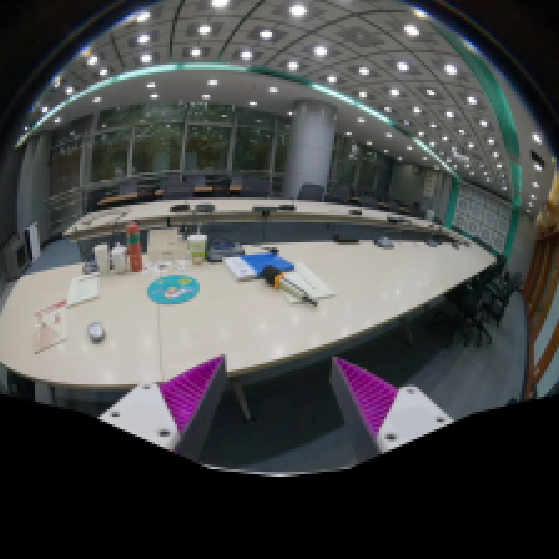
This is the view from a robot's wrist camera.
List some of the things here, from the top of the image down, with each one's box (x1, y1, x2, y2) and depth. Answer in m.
black office chair: [240, 175, 270, 197]; 3.673 m
black office chair: [160, 177, 195, 200]; 2.730 m
black office chair: [117, 180, 137, 195]; 3.429 m
black office chair: [297, 182, 324, 202]; 4.029 m
black office chair: [324, 187, 352, 205]; 4.506 m
black office chair: [359, 195, 379, 210]; 4.002 m
red bottle: [125, 222, 142, 272]; 0.791 m
white bottle: [110, 242, 127, 275]; 0.783 m
white bottle: [95, 245, 110, 275]; 0.732 m
blue folder: [242, 252, 294, 275]; 1.063 m
white notepad: [282, 262, 334, 302]; 1.006 m
round teal mouse pad: [147, 275, 200, 304]; 0.792 m

